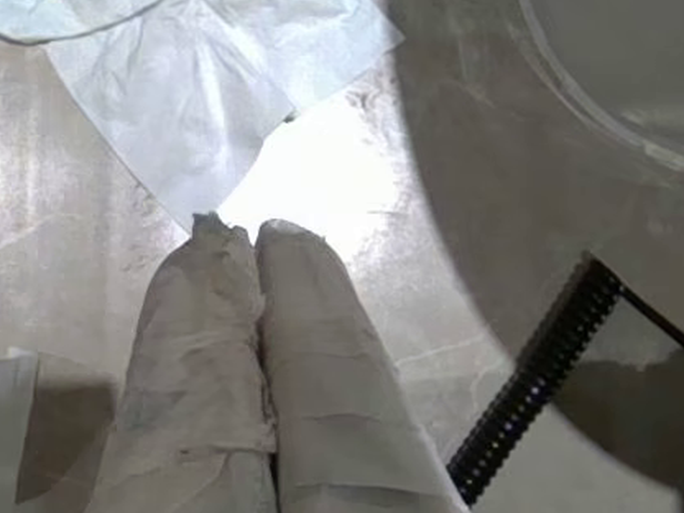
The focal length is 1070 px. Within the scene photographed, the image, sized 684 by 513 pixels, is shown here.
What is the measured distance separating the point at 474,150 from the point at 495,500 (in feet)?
0.662

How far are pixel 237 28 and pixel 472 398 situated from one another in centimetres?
25.1

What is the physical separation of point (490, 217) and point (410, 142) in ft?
0.208

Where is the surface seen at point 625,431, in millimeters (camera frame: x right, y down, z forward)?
(160, 102, 647)

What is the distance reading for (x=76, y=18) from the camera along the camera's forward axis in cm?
59.7

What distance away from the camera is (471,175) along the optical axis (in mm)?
638

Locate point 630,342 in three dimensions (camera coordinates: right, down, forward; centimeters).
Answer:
(16.2, 5.0, 64.8)

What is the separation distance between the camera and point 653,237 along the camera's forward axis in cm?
65.3

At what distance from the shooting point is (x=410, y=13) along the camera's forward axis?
636mm

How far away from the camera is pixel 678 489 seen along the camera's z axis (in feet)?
2.137

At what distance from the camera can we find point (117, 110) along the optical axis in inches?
23.64

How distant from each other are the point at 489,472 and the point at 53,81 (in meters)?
0.336

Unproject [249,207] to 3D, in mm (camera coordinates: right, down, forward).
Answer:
(-54, -28, 614)

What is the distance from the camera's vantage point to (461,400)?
632mm

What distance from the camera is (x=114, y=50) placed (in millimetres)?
601

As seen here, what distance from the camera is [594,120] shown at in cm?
65.0

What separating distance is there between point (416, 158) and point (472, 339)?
0.357 ft
